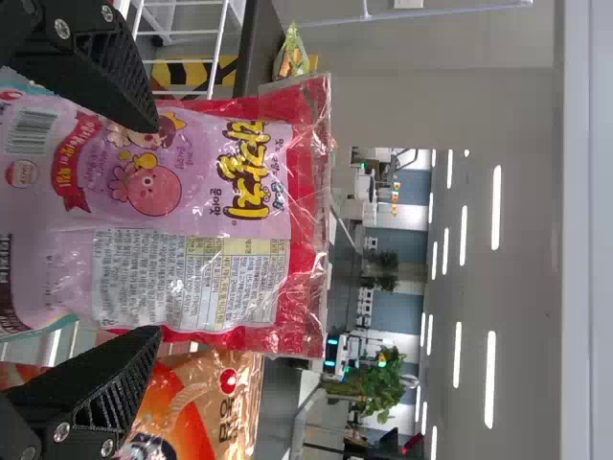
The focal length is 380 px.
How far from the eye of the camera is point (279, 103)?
0.242 meters

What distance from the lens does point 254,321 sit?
222mm

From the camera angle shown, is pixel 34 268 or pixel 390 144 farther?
pixel 390 144

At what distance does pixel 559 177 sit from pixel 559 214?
23mm

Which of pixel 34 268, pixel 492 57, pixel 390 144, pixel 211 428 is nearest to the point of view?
pixel 34 268

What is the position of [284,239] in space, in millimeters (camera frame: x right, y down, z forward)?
(-15, 7, 218)

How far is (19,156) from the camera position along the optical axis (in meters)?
0.180

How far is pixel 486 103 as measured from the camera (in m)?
1.684

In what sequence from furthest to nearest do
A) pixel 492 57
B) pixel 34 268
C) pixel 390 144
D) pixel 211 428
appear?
1. pixel 390 144
2. pixel 492 57
3. pixel 211 428
4. pixel 34 268

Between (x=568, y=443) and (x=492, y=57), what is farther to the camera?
(x=492, y=57)

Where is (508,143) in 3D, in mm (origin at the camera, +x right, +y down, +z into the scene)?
(1070, -460, 2036)

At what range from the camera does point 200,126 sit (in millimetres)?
207

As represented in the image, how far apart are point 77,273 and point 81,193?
0.039 meters

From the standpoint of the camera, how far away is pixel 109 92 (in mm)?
125

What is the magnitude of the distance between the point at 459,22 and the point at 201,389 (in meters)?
1.700

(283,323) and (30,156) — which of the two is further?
(283,323)

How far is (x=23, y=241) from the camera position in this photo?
17.5cm

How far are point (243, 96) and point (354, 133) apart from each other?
1.169 meters

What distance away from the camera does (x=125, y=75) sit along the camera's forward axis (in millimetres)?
126

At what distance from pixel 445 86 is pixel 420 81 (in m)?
0.115

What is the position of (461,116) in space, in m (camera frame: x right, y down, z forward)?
(0.727, -0.541, 1.819)

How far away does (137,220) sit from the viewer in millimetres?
188

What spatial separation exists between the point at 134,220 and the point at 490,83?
169.1 cm
